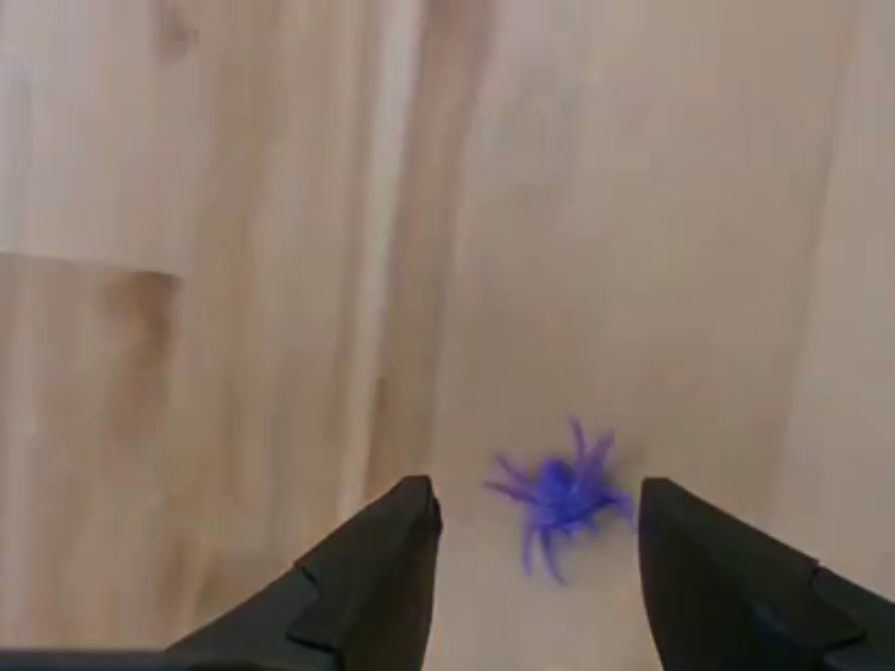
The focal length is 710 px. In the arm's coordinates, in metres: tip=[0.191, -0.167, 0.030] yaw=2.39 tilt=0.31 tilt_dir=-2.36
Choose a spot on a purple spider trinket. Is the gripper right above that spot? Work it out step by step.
Purple spider trinket: at (561, 500)
Spot straight below the gripper: (526, 472)
Offset right in the image ≈ 0.008 m
Offset up in the image ≈ -0.006 m
Image right, in the arm's axes = (cos(yaw), sin(yaw)) = (cos(2.39), sin(2.39)) = (-0.731, 0.683)
Image up, in the arm's axes = (-sin(yaw), cos(yaw)) = (-0.683, -0.731)
Move = offset right × image right + offset up × image up = 0.008 × (-0.731, 0.683) + (-0.006) × (-0.683, -0.731) = (-0.002, 0.010) m
Goal = tip + move = (0.191, -0.167) + (-0.002, 0.010) = (0.189, -0.157) m
Distance to move = √((-0.002)² + 0.010²) = 0.010 m
Lined up (within 0.02 m)? 0.010 < 0.02, so yes
